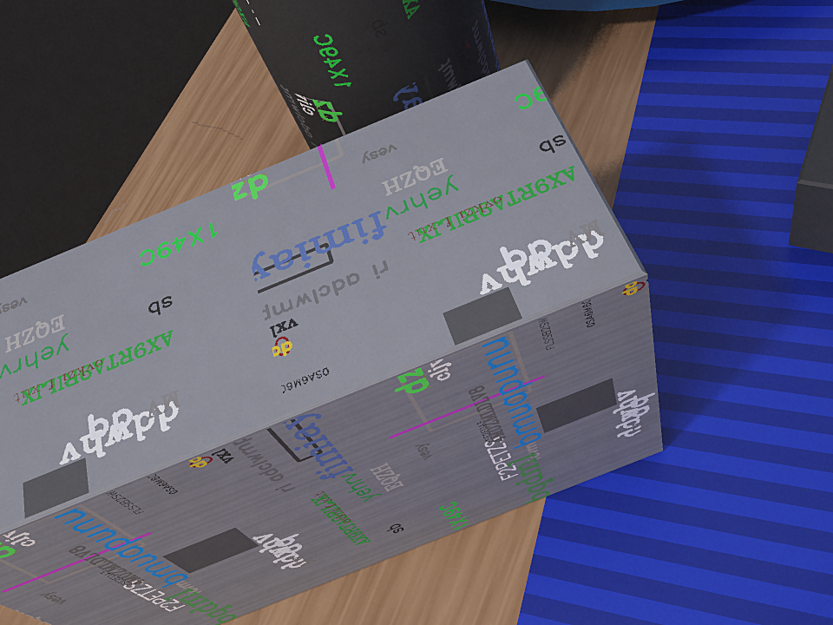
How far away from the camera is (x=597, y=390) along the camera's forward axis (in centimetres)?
21.5

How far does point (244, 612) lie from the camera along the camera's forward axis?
0.260 meters

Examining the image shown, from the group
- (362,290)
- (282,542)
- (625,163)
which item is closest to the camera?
(362,290)

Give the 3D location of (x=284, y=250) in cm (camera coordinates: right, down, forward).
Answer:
(-2.9, -1.4, 20.7)

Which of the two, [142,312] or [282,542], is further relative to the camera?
[282,542]

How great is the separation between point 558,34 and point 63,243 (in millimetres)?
355

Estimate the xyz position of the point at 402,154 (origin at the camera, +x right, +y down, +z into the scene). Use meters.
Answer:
(-0.003, -0.036, 0.213)

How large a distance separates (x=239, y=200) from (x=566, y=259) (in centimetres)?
7.8

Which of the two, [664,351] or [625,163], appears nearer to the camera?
[664,351]

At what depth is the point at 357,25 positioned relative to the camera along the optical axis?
25.0 cm

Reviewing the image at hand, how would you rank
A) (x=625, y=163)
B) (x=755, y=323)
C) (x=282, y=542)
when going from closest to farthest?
1. (x=282, y=542)
2. (x=755, y=323)
3. (x=625, y=163)

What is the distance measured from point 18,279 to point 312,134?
10.8cm

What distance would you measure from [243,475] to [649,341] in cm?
9.1

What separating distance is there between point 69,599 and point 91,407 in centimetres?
5.4

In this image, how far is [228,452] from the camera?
0.622 feet

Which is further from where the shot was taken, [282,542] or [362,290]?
[282,542]

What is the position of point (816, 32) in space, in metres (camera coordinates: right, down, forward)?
(0.133, -0.093, 0.316)

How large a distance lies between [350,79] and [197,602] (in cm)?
14.7

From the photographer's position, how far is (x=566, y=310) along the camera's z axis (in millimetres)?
184

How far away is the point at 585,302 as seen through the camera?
0.184 m

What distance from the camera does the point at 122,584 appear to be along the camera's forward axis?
22.4cm

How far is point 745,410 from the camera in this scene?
10.08 inches

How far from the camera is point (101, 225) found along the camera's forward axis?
355mm
